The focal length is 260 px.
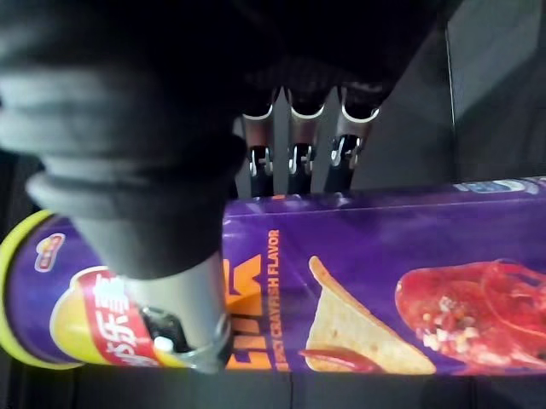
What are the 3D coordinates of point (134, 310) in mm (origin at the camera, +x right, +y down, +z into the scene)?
(-49, 36, 95)

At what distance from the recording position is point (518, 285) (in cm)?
7.9

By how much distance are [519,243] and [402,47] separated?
0.07 metres

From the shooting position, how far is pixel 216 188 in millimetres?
53

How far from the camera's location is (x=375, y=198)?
0.10 m

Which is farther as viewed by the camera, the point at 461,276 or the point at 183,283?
the point at 461,276

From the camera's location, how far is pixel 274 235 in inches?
3.71

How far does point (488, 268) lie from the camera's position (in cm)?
8.1

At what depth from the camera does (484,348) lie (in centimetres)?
8.1

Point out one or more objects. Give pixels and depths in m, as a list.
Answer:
- purple can (385, 280): 0.085 m

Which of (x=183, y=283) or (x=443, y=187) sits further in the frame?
(x=443, y=187)

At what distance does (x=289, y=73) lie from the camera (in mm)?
57

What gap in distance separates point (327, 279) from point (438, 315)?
3.6cm

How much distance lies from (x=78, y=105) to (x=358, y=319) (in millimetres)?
92

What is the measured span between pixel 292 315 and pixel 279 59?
7.6 cm

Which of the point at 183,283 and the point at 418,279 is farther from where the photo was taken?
the point at 418,279

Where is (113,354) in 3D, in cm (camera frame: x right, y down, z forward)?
(-6.3, 5.7, 10.5)

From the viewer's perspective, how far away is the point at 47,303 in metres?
0.10
